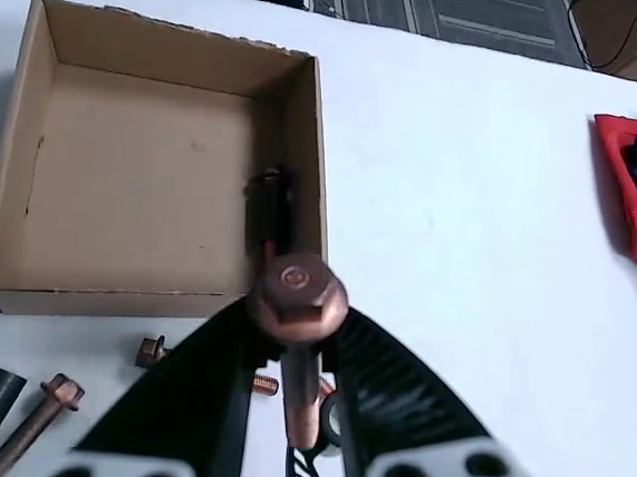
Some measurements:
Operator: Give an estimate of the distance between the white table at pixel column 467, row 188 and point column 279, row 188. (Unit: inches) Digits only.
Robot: 6.4
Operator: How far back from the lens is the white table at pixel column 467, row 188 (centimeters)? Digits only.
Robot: 40.9
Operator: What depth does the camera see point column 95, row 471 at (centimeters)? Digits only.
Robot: 7.6
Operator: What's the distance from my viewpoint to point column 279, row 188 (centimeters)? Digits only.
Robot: 34.0
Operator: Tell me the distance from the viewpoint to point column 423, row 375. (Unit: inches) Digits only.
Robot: 4.0
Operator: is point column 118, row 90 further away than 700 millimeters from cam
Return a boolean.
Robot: false
